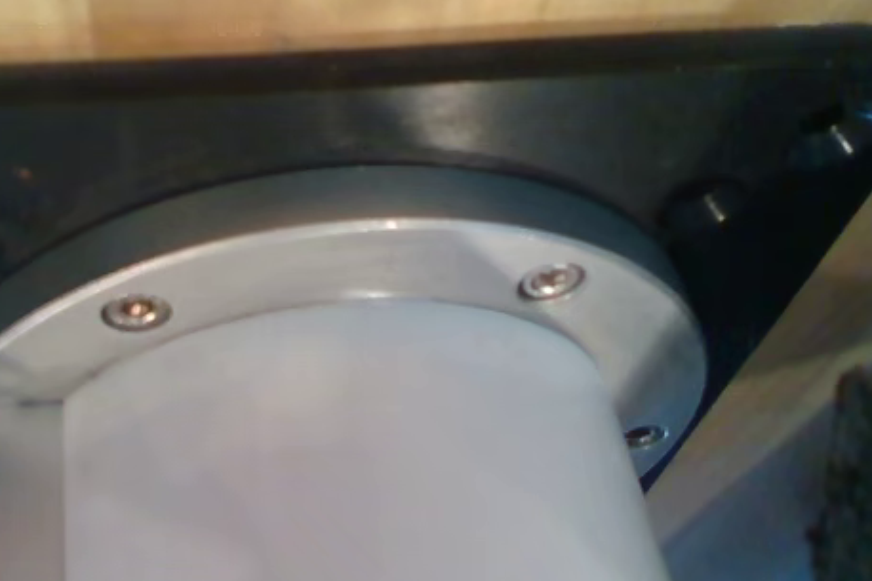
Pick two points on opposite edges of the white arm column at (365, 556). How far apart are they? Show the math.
Real span ~ 8.1 cm
Endpoints: (65, 556), (659, 556)
Span in pixels = 659 - 65 = 594 px
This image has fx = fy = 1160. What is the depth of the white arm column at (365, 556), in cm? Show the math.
Distance = focal length * real span / span in pixels = 1160 * 8.1 / 594 = 15.8 cm
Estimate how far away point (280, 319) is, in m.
0.150
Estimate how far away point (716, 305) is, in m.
0.184
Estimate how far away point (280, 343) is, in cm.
14.8
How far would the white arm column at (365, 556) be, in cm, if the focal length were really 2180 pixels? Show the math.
Distance = focal length * real span / span in pixels = 2180 * 8.1 / 594 = 29.7 cm
